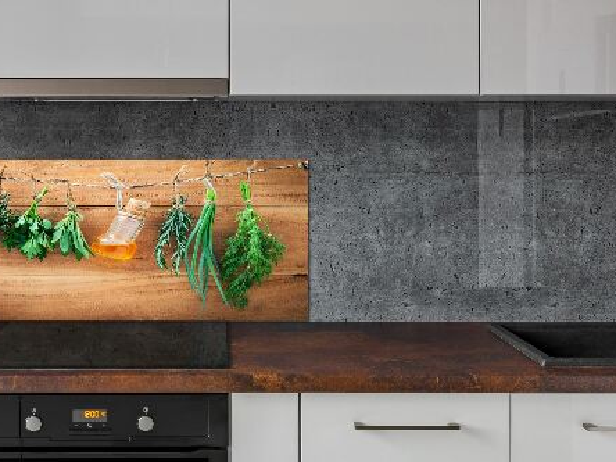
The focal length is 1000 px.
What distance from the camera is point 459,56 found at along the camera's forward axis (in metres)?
2.10

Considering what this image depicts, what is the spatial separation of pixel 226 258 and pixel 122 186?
1.01 ft

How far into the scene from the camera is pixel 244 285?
2.41 m

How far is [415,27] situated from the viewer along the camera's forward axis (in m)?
2.09

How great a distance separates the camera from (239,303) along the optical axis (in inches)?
95.7

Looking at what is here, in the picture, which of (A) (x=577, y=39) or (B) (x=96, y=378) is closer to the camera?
(B) (x=96, y=378)

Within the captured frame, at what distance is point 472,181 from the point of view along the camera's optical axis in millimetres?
2468

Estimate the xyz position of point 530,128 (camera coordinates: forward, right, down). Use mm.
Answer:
(2469, 536, -248)

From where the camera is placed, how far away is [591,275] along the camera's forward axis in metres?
2.50

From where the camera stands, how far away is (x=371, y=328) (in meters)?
2.37

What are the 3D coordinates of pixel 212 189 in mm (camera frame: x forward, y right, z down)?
(2413, -231, -101)

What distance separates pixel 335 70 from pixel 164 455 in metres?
0.85

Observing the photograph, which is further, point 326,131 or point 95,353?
point 326,131

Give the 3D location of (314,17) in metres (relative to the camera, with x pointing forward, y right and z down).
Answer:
(2.08, 0.01, -0.44)

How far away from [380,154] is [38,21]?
34.6 inches

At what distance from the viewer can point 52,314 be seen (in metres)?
2.39

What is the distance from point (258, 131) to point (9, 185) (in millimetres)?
620

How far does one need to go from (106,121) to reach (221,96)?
1.41 feet

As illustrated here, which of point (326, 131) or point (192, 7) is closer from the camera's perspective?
point (192, 7)

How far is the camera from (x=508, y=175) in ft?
8.11

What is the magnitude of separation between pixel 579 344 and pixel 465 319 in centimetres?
27
